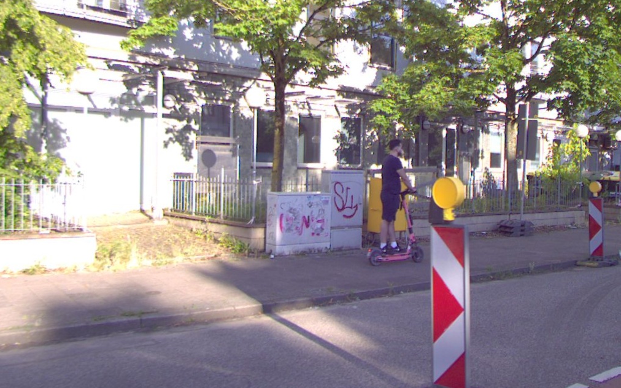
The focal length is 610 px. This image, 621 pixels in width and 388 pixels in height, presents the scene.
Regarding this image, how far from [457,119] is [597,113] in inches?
441

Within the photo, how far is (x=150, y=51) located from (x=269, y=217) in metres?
6.40

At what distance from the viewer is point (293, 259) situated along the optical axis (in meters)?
9.63

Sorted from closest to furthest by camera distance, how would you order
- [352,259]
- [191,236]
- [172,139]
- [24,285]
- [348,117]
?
[24,285], [352,259], [191,236], [172,139], [348,117]

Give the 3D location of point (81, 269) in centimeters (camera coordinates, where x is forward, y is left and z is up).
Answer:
(848, 308, -98)

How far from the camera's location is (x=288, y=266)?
29.5 ft

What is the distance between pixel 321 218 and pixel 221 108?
21.0 ft

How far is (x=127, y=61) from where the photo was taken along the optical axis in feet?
46.5

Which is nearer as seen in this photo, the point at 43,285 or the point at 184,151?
the point at 43,285

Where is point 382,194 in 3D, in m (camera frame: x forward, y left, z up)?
(9.63, -1.16, -0.01)

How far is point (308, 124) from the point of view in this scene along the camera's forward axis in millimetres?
19157

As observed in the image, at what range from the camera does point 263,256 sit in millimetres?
9818

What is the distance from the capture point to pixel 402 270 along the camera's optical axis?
29.7 ft

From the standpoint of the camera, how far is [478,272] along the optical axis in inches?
361

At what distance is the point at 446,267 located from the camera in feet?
30.7

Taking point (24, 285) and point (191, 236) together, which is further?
point (191, 236)

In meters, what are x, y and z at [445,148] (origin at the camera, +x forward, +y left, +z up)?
(21.86, -4.95, 1.60)

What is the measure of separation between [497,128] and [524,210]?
1046cm

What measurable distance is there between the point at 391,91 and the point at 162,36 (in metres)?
6.39

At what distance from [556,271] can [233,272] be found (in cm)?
512

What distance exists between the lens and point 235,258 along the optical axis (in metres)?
9.60

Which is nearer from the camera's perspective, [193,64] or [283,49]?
[283,49]

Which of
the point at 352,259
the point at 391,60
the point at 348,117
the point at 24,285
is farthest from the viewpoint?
the point at 391,60
